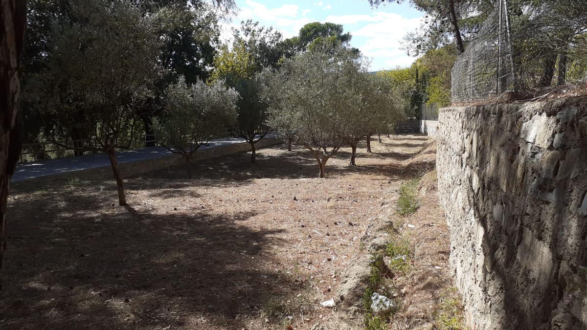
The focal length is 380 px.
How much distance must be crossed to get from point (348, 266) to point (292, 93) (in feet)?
36.0

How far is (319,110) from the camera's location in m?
14.6

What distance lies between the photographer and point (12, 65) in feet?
5.85

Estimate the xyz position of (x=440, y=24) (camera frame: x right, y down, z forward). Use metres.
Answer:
(5.31, -5.07, 13.84)

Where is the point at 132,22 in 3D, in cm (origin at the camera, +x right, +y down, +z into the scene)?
(-318, -283, 759)

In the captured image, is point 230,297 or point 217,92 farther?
point 217,92

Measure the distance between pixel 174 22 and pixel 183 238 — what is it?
602cm

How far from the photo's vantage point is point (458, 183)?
4215 millimetres

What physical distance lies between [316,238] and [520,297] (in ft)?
15.0

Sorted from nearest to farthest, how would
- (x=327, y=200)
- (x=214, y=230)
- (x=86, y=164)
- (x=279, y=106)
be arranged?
(x=214, y=230) < (x=327, y=200) < (x=86, y=164) < (x=279, y=106)

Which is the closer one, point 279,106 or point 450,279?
point 450,279

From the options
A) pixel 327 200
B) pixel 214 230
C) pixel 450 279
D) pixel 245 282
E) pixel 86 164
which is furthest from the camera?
pixel 86 164

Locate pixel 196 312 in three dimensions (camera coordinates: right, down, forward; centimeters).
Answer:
(-103, 156, 405)

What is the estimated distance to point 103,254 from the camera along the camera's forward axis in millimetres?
5699

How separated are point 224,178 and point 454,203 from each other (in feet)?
41.5

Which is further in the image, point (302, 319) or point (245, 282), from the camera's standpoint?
point (245, 282)

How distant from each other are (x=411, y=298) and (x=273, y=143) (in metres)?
28.2

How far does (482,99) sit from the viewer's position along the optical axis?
12.5ft

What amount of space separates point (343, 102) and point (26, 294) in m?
12.1

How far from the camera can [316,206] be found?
866 centimetres

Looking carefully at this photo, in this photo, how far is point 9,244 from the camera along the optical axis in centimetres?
593

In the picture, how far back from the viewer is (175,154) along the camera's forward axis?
61.2 ft

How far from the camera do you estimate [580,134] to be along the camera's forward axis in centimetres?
150
